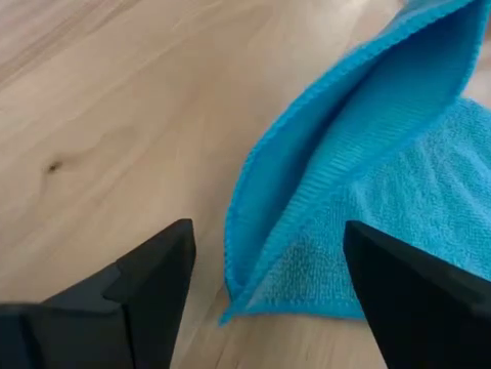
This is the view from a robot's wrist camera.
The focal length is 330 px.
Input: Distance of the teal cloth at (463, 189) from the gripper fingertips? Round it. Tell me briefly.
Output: approx 14 cm
